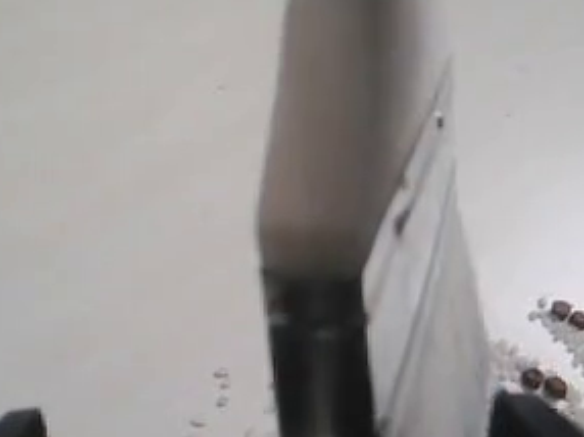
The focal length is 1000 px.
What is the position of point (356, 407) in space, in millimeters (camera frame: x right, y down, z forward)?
(6, 18, 96)

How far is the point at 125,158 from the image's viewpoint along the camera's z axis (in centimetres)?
40.6

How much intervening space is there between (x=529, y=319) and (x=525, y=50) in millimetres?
219

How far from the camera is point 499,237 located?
428mm

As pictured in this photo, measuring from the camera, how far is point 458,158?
465 millimetres

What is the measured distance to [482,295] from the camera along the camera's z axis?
39.7 centimetres

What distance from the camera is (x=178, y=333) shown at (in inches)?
13.49

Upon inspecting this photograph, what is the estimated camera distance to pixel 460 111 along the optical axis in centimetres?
49.7

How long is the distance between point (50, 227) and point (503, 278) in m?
0.179

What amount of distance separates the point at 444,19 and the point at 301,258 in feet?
1.632

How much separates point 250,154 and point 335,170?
338 mm

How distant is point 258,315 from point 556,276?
134mm

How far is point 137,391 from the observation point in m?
0.320

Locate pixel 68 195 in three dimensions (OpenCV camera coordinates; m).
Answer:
(-0.086, -0.009, 0.382)

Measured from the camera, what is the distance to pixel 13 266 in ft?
1.140

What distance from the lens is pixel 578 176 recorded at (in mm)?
477

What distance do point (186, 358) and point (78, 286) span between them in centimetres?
4.7

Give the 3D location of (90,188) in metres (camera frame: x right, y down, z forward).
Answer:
(-0.078, -0.012, 0.388)
